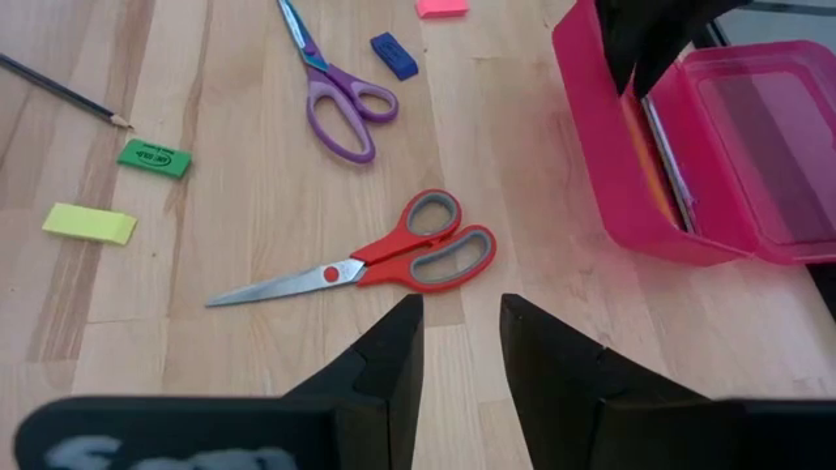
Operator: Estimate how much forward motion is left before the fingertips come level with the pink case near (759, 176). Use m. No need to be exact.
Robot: 0.27 m ahead.
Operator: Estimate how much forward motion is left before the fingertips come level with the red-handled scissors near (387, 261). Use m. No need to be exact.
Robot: 0.17 m ahead.
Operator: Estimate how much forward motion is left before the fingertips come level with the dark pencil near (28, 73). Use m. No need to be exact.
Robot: 0.24 m ahead.
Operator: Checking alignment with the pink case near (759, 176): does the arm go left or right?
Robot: For the pink case near (759, 176), it's right.
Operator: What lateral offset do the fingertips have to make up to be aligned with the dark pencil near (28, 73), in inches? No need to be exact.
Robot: 12 in left to line up with the dark pencil near (28, 73).
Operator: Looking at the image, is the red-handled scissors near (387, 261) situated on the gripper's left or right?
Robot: Left for the red-handled scissors near (387, 261).
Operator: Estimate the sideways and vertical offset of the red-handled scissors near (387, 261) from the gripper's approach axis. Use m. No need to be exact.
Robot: To line the gripper up with the red-handled scissors near (387, 261) in its own frame, it should move 0.03 m left and 0.06 m down.
